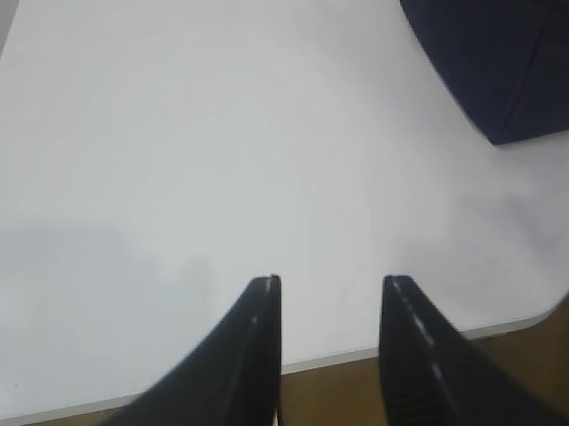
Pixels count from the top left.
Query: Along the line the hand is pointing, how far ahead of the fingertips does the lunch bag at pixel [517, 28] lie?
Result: approximately 23.8 centimeters
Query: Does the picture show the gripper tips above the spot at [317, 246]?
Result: no
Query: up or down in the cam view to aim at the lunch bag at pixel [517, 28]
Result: up
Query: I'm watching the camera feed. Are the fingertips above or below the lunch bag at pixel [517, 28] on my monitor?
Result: below
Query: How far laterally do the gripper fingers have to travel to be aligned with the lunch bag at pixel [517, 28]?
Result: 11.6 centimeters right
